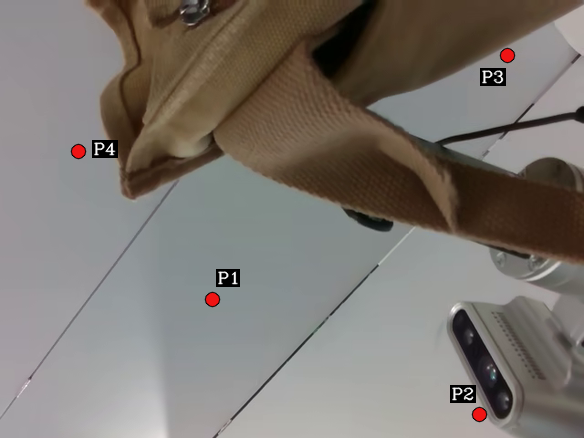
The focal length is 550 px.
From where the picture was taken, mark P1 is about 34.6 in away.
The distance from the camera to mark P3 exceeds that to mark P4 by 4.2 in.
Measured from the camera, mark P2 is 29.4 in away.
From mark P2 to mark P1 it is 16.6 in.
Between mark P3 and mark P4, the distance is 22.8 in.
